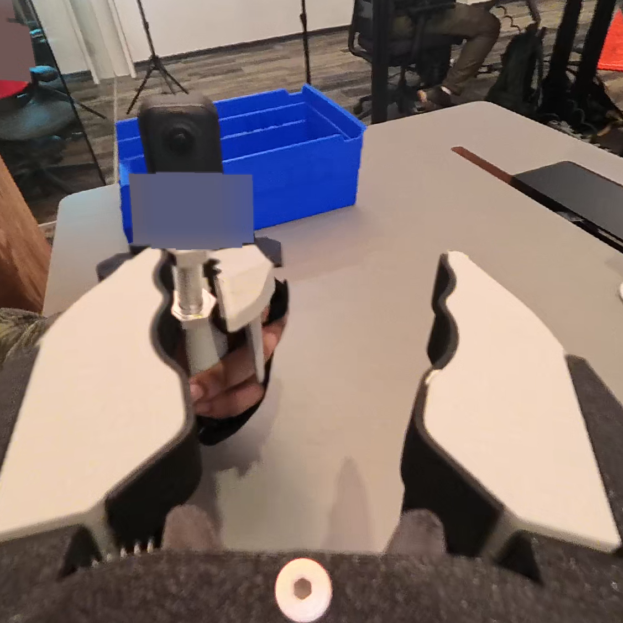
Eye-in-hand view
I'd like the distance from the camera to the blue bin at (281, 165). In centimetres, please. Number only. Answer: 49.2
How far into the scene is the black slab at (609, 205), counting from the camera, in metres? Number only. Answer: 0.524
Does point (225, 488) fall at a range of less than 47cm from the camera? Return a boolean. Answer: true
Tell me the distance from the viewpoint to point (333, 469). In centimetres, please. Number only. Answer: 31.6
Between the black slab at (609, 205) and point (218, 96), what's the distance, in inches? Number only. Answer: 139.7
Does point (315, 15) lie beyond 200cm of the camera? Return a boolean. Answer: true
